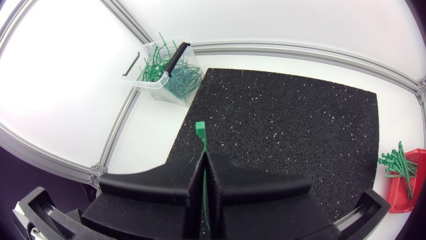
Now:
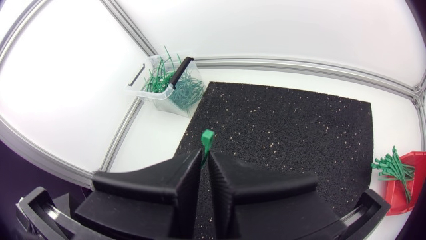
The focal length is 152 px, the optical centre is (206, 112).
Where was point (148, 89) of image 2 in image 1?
[143, 78]
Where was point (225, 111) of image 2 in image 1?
[225, 99]
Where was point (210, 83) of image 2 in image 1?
[208, 69]
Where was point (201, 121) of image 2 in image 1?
[199, 110]
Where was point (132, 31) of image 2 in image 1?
[125, 19]
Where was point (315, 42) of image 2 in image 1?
[320, 27]
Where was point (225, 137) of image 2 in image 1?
[226, 126]
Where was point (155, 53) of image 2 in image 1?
[150, 40]
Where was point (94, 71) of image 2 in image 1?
[87, 63]
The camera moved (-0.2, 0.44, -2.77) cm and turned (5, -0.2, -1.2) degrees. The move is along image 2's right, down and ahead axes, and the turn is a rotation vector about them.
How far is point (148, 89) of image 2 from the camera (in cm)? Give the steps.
Same point in image 1: (143, 78)
Lens distortion: too large to triangulate
Depth by eye ≈ 59.1 cm
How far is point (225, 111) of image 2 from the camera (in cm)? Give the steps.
Same point in image 1: (225, 99)
Lens distortion: small
Corrected for the turn = (225, 99) rotated by (-5, 0.2, 1.2) degrees = (226, 113)
Parallax in y = 113 - 111 = 2 px, too small to triangulate
Depth by eye ≈ 48.1 cm
